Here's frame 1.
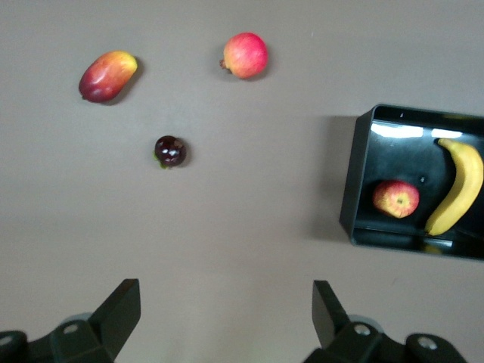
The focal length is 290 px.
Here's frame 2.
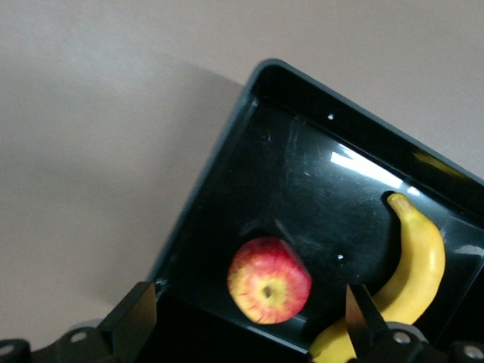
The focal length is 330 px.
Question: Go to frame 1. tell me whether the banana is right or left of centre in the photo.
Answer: Right

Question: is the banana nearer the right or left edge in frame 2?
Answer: Right

